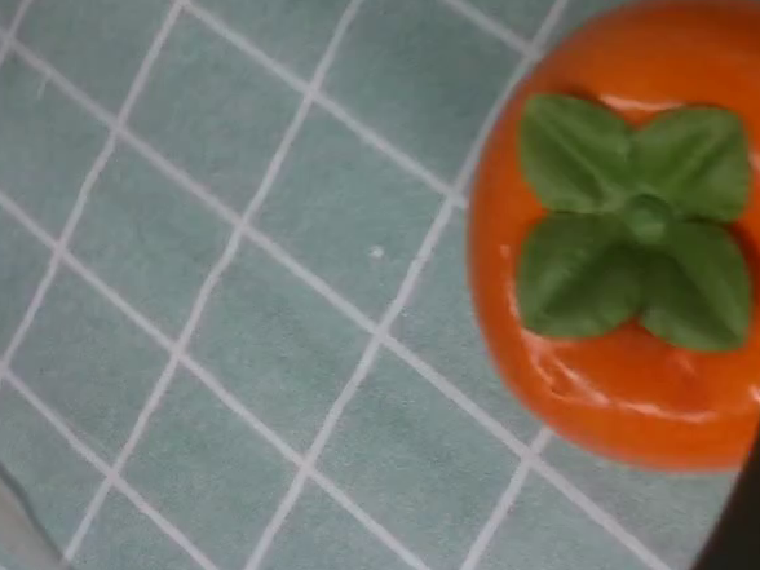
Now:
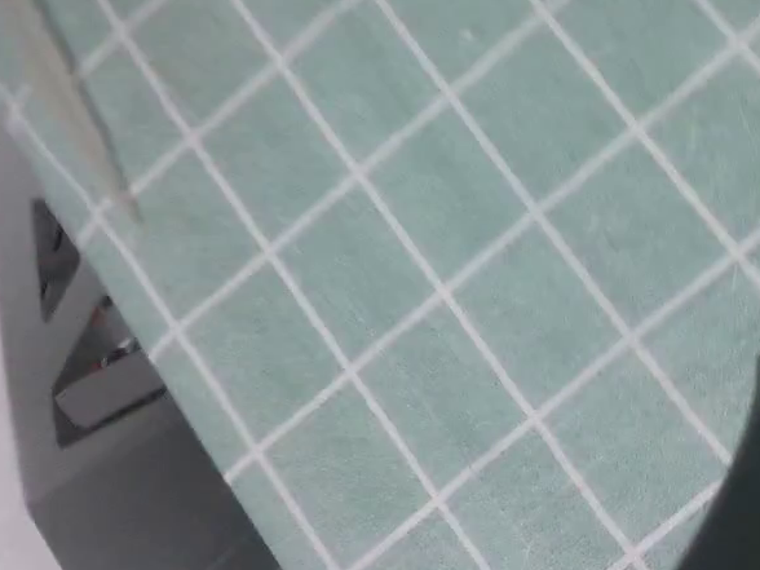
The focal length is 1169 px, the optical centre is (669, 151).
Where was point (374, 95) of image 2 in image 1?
[291, 359]
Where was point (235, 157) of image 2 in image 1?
[164, 479]
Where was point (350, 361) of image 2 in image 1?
out of view
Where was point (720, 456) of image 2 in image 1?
out of view
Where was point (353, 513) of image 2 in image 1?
out of view
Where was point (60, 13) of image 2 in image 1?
out of view
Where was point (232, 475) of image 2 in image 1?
out of view
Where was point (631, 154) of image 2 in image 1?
hidden
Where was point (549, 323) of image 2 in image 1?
out of view
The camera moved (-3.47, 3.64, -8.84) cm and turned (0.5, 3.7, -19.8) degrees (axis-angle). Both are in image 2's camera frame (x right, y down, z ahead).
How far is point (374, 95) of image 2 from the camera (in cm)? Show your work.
In image 1: (291, 359)
Lens distortion: small
With the camera's turn undone = (291, 359) rotated by (-0.5, -3.7, 19.8) degrees = (155, 217)
Shift in x = 155 − 374 = -219 px
Pixels from centre = 155 − 669 = -514 px
Depth = (focal length × move right − pixels from centre × move ahead) ÷ shift = (1169 × (-3.47) − (-514) × (-8.84)) ÷ (-219) = (-4056.43 − 4543.76) ÷ (-219) = -8600.19 ÷ (-219) = 39.3 cm
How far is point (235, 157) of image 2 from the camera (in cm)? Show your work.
In image 1: (164, 479)
Lens distortion: small
With the camera's turn undone = (164, 479) rotated by (-0.5, -3.7, 19.8) degrees = (-15, 290)
Shift in x = -15 − 235 = -250 px
Pixels from centre = -15 − 669 = -684 px
Depth = (focal length × move right − pixels from centre × move ahead) ÷ shift = (1169 × (-3.47) − (-684) × (-8.84)) ÷ (-250) = (-4056.43 − 6046.56) ÷ (-250) = -10102.99 ÷ (-250) = 40.4 cm
